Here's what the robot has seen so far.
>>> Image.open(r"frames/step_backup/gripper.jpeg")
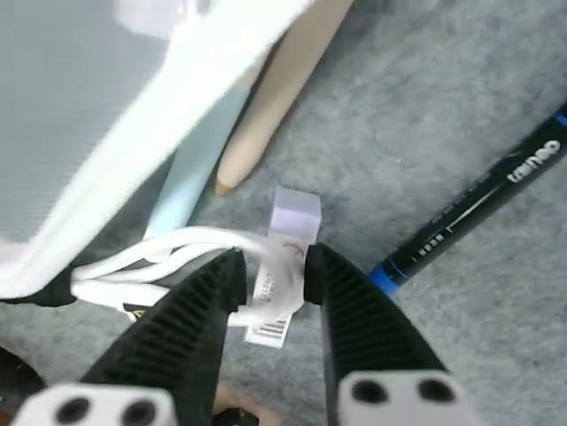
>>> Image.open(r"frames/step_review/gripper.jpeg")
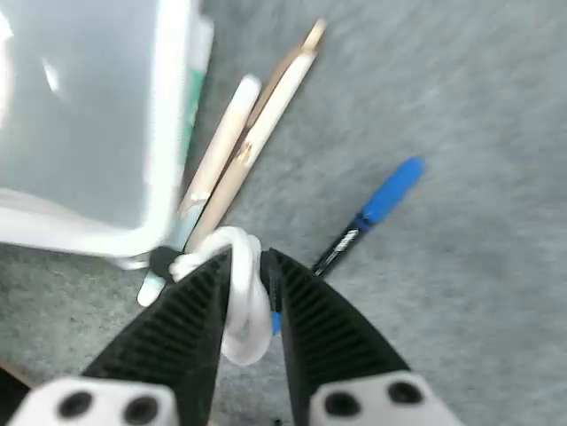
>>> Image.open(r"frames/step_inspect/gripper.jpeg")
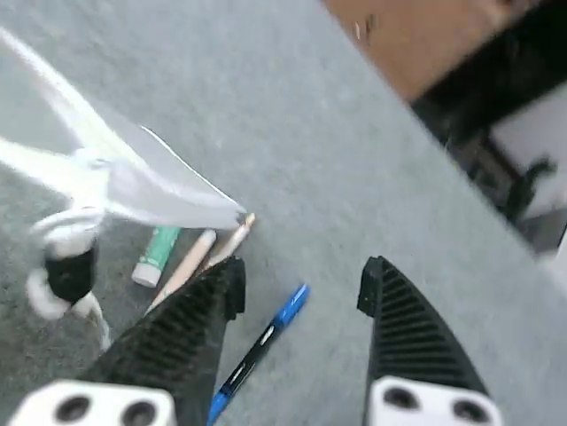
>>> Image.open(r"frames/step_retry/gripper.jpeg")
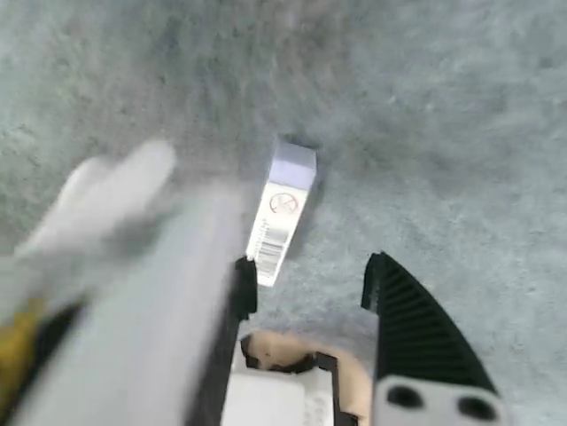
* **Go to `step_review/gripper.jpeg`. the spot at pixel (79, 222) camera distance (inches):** 8.6
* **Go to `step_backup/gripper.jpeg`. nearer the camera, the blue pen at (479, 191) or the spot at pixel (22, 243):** blue pen at (479, 191)
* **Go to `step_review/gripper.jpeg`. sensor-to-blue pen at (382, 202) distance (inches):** 8.6
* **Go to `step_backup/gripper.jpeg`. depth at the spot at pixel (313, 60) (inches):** 4.4
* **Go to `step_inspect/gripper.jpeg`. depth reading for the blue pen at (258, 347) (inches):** 12.8
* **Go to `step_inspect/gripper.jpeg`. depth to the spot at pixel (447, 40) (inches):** 44.4
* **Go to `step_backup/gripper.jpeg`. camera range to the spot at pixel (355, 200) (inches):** 5.3
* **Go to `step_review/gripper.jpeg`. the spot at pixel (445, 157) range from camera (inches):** 8.6
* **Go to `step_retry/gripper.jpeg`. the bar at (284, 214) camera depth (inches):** 5.8
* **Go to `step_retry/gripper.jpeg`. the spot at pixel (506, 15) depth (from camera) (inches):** 4.5
